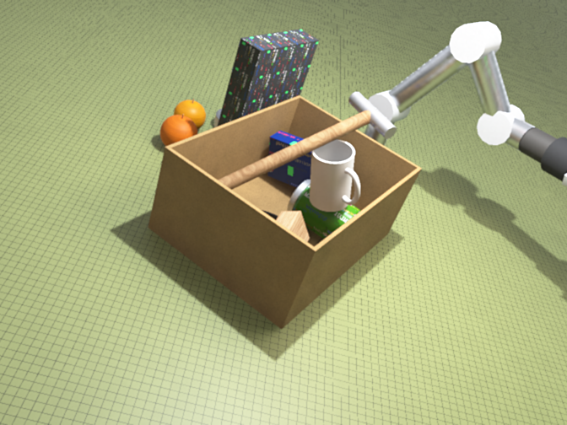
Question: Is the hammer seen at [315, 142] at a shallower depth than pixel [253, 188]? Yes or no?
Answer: yes

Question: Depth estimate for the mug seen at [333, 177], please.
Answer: approx. 105.1cm

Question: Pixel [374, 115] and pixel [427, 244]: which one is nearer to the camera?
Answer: pixel [374, 115]

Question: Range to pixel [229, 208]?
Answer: approx. 93.0cm

